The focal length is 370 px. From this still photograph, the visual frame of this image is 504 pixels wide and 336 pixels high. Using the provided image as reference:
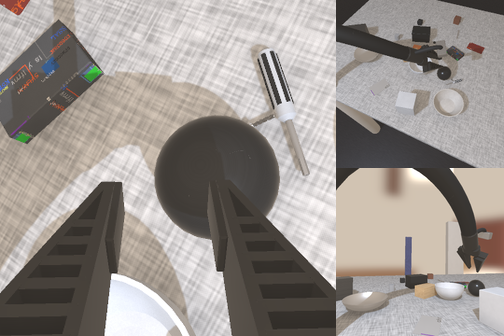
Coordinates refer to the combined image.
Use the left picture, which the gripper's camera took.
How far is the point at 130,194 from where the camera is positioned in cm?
25.4

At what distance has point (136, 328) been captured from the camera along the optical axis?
0.755ft

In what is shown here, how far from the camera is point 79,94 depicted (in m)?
0.283

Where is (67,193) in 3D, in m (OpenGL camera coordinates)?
(-0.072, -0.019, -0.271)

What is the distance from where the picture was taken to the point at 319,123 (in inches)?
8.76

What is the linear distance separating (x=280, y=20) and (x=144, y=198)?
0.147 metres

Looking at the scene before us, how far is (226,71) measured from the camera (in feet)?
0.818

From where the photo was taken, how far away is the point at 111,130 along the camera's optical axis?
0.884 feet

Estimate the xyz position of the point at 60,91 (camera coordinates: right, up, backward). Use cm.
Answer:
(-7.6, 5.5, -26.8)

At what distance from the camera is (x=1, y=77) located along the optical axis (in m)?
0.288

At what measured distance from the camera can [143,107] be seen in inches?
10.42
